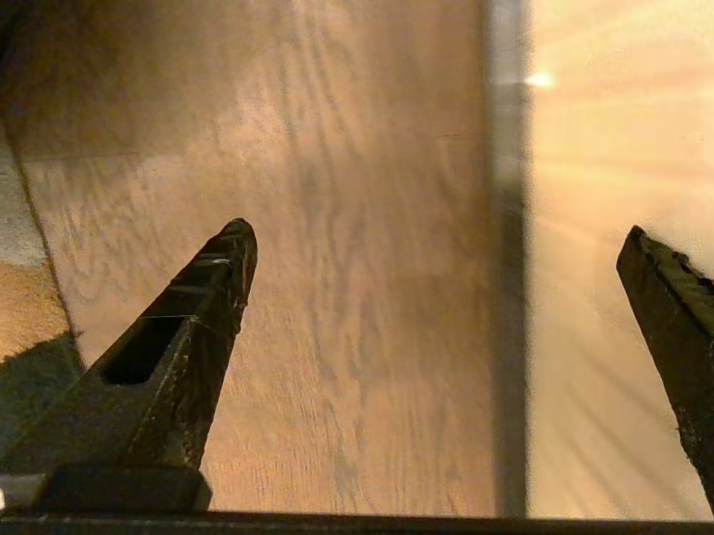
Input: What distance separates the spot at pixel column 244, row 127 from the spot at pixel column 338, row 261?
(1) 302 millimetres (2) 101 millimetres (3) 146 millimetres (4) 209 millimetres
Output: 3
Input: Tell which is farther away: the spot at pixel column 431, row 455 or the spot at pixel column 359, row 102.
(1) the spot at pixel column 359, row 102 (2) the spot at pixel column 431, row 455
Output: 2
Input: I'd like to know the distance between the spot at pixel column 126, row 270 and the spot at pixel column 359, row 102.
(1) 505 millimetres (2) 257 millimetres (3) 994 millimetres
Output: 2
Input: what is distance of the spot at pixel column 342, row 177 to the camera
(1) 862 millimetres (2) 439 millimetres
Output: 2
Input: Distance of the spot at pixel column 244, row 127 from the lens?
(1) 421 millimetres (2) 868 millimetres (3) 99 millimetres (4) 204 millimetres
Output: 1
Input: Depth estimate for the spot at pixel column 338, row 261, please.
(1) 459 millimetres (2) 968 millimetres (3) 218 millimetres
Output: 1
